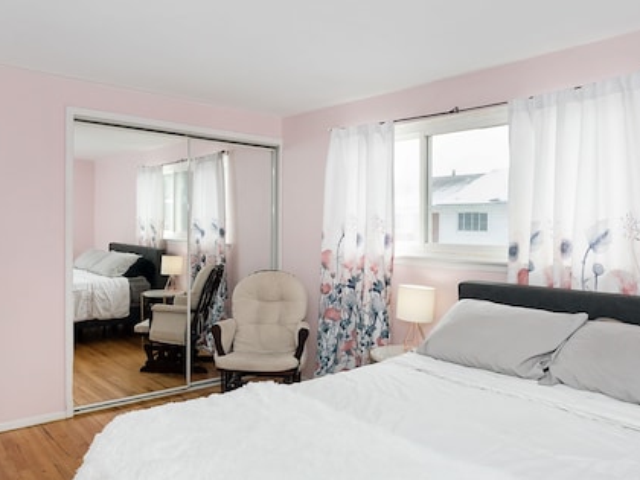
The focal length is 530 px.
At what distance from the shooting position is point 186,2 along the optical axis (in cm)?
249

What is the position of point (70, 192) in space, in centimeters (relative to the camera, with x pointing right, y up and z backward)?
(-178, 34, -376)

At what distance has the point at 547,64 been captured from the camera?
3.20 meters

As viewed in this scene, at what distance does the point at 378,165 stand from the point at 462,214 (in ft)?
2.47

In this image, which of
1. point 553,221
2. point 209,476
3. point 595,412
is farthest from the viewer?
point 553,221

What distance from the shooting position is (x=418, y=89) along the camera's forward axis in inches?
154

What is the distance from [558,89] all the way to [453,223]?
43.5 inches

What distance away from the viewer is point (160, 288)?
4.31 meters

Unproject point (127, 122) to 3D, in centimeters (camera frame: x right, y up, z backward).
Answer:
(-146, 89, -399)

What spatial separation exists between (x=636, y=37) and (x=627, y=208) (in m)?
0.90

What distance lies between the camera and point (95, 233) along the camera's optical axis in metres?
3.92

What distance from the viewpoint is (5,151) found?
136 inches

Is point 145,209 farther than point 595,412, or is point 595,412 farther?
point 145,209

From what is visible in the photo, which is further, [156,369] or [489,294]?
[156,369]

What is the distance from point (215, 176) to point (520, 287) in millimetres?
2631

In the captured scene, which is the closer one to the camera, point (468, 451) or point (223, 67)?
point (468, 451)

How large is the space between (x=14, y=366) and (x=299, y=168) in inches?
107

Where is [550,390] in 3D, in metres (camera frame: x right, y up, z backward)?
(1.04, -0.68, -2.42)

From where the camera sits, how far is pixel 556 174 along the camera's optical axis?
309cm

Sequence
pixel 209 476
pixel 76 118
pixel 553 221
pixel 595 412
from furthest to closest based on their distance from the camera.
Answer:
pixel 76 118 > pixel 553 221 > pixel 595 412 > pixel 209 476

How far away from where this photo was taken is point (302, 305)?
4361 mm

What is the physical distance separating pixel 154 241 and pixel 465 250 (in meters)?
2.41

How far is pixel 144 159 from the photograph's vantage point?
423cm
